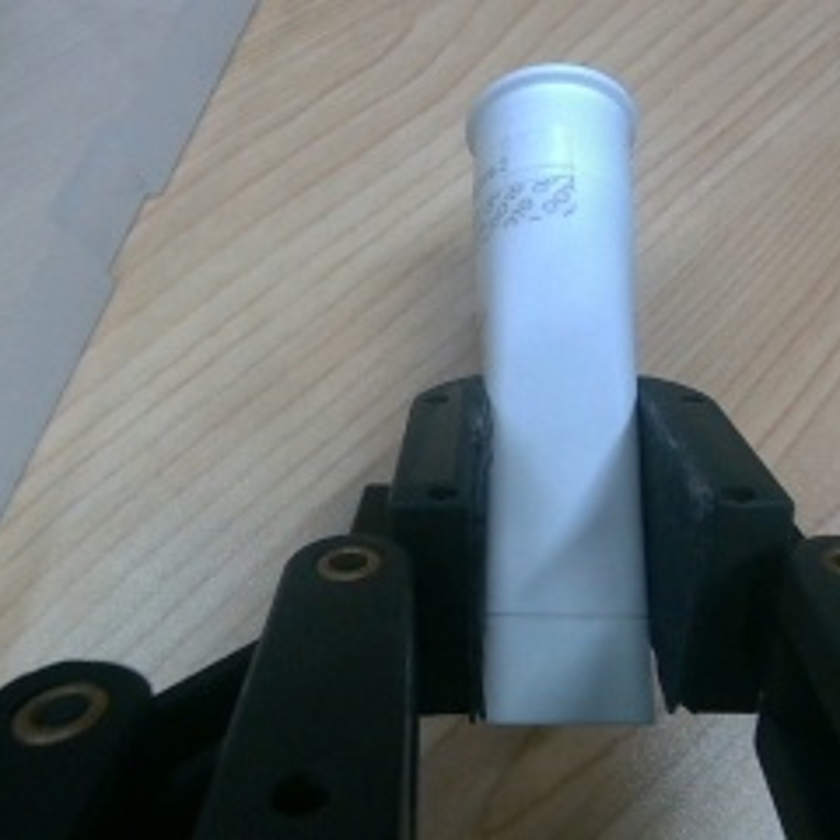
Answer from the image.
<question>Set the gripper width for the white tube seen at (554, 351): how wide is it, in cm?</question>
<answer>about 1.8 cm</answer>
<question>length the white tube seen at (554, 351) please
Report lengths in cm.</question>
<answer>about 8.1 cm</answer>
